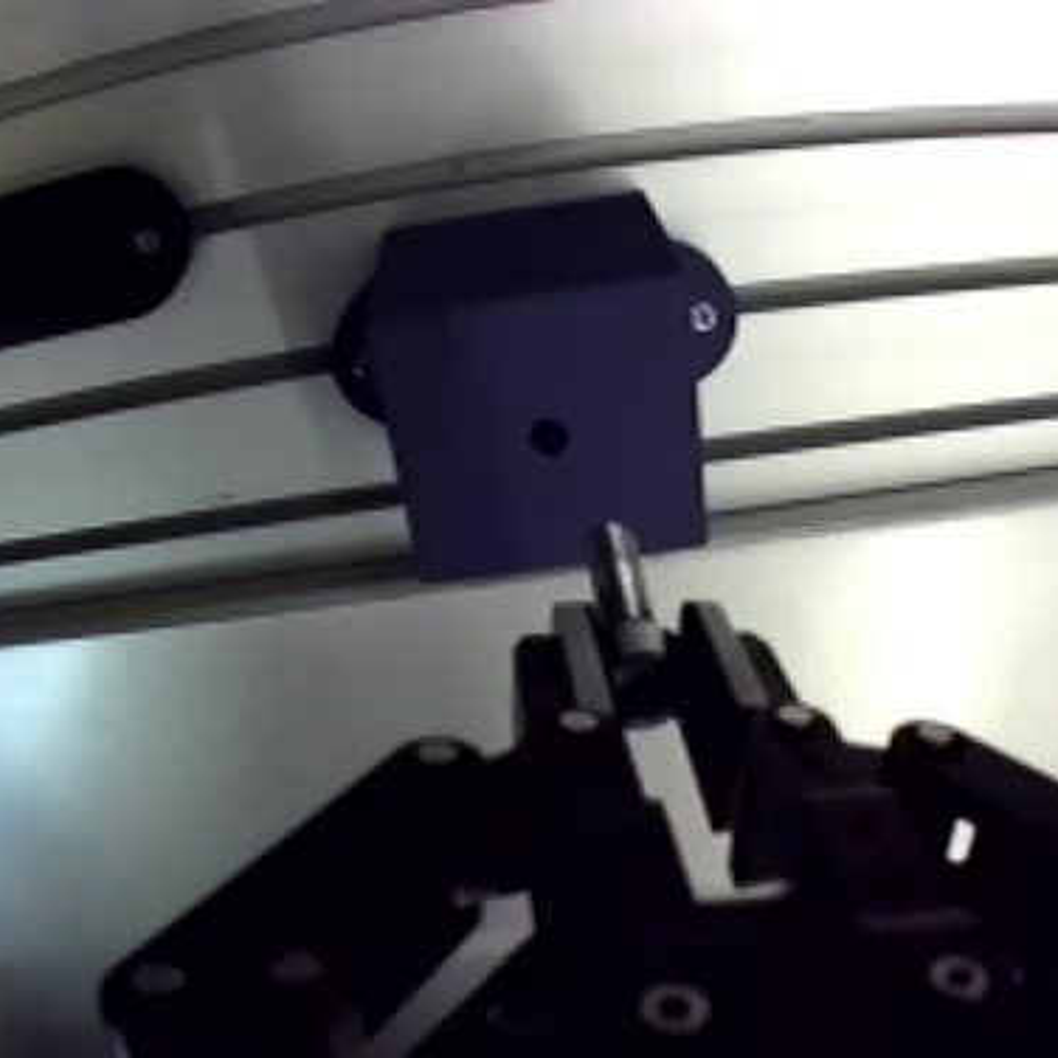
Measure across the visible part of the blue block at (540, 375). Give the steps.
Actual size ~ 9.8 cm
Edges: (513, 209), (571, 567)
Size in pixels = sqrt((571 - 513)**2 + (567 - 209)**2) = 363 px
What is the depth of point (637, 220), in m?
0.267
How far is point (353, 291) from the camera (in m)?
0.308
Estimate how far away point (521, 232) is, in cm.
27.3
